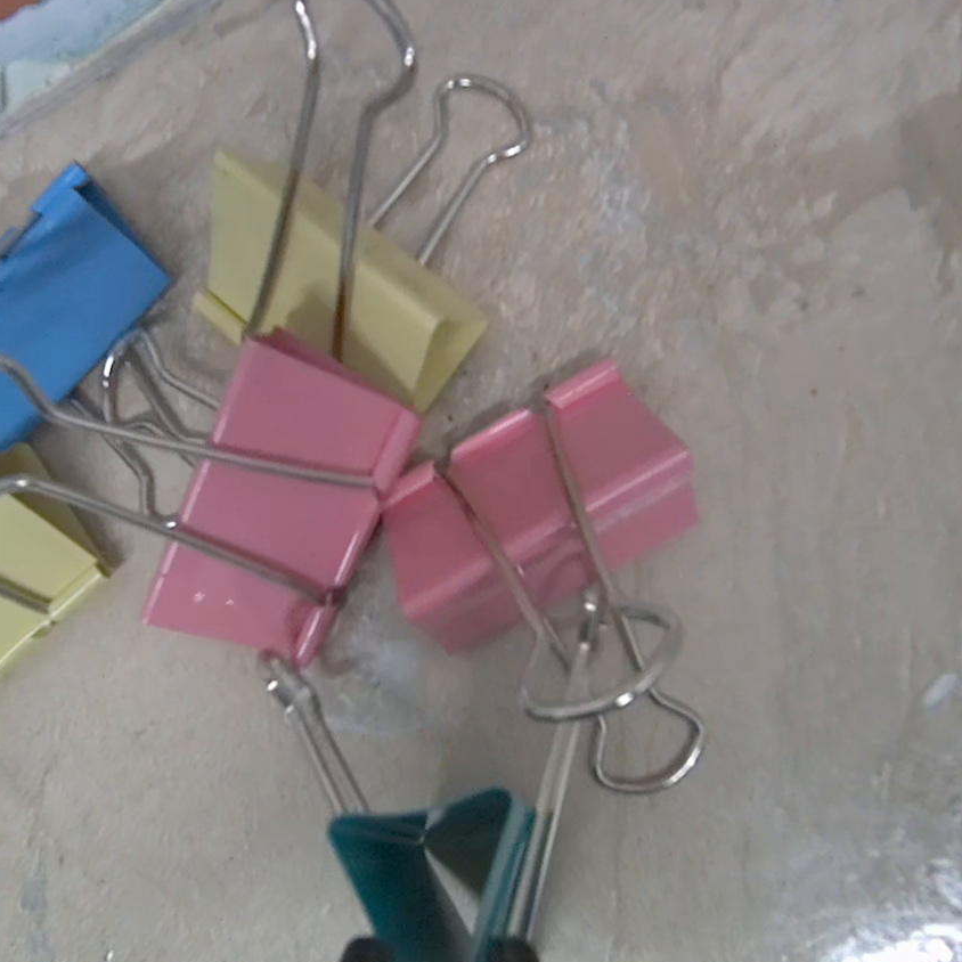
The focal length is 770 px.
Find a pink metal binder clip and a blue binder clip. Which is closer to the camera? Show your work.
Pink metal binder clip: pixel (304, 409), depth ~ 12.3 cm
Blue binder clip: pixel (68, 282), depth ~ 14.9 cm
Depths: 12.3 < 14.9
Closer: pink metal binder clip
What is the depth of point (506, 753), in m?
0.146
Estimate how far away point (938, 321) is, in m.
0.138
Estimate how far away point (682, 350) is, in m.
0.146
